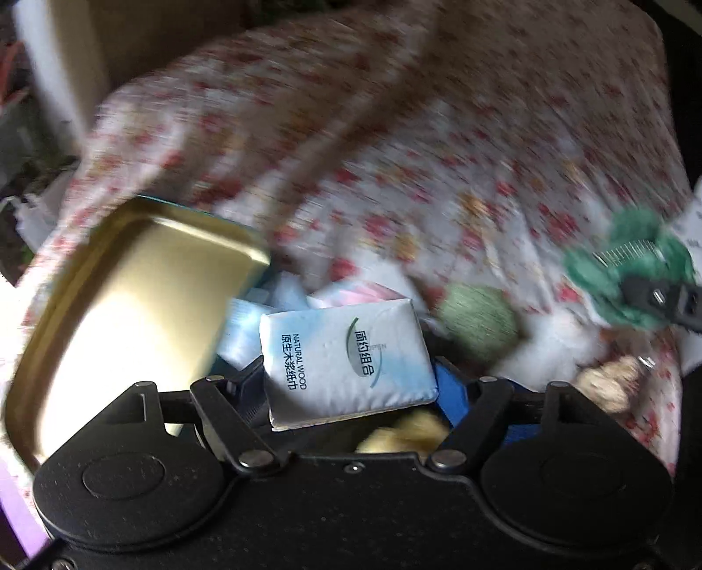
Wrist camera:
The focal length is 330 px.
camera-to-spot at pixel (463, 329) distance - 21.8 cm
camera-to-spot at pixel (238, 472) distance - 5.5 cm
camera-to-spot at pixel (103, 192) distance - 30.5 cm
camera-to-spot at pixel (87, 415) distance - 19.6 cm
camera-to-spot at pixel (175, 350) distance - 23.6 cm
